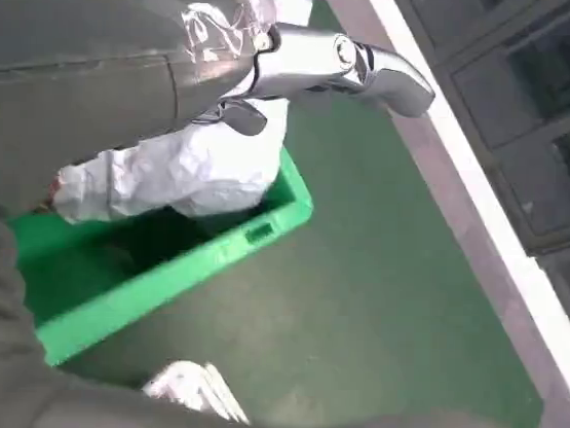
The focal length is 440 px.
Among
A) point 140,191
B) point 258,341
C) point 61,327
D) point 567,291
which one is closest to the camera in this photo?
point 61,327

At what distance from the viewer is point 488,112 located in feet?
7.745

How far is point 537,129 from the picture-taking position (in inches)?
87.60

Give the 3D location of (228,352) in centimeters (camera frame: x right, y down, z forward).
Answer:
(-4.6, 11.4, 36.6)

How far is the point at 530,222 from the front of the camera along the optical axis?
2385mm

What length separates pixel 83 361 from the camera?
300 mm

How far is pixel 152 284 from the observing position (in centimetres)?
21.8

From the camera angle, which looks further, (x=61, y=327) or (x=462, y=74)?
(x=462, y=74)

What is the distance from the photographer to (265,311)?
40.1 cm

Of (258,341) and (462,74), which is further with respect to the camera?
(462,74)

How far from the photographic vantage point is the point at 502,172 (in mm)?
2398

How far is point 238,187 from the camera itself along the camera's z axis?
268 millimetres

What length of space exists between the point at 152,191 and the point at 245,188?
0.054 meters

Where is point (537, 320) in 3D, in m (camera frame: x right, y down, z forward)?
(1.365, 0.575, 2.273)

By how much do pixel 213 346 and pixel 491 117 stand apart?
2417mm

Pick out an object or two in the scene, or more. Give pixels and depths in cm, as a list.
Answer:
- parcel (189, 165): 24.8 cm

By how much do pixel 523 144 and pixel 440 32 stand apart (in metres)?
0.766

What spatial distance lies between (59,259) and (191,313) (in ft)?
0.349
